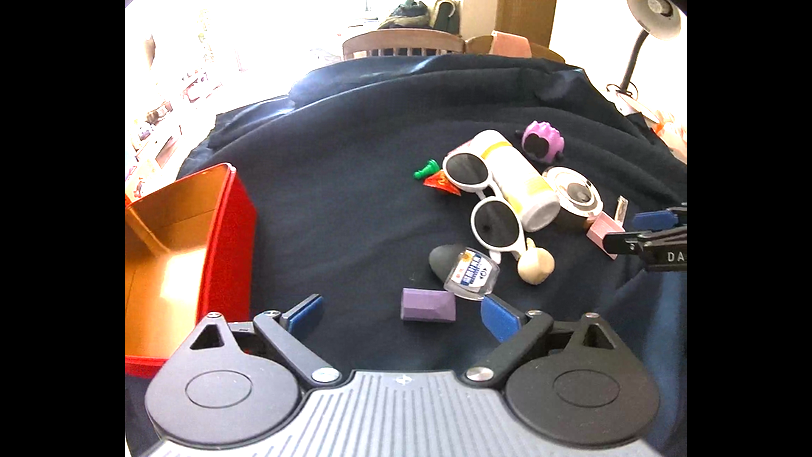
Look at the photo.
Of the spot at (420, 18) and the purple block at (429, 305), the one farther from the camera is the spot at (420, 18).
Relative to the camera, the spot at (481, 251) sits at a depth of 20.9 cm.
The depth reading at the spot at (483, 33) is 155.8 cm.
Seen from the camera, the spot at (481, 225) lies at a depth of 20.7 cm.
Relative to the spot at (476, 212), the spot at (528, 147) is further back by 5.9 cm.
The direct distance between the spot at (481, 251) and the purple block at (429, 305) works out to 6.9 cm.
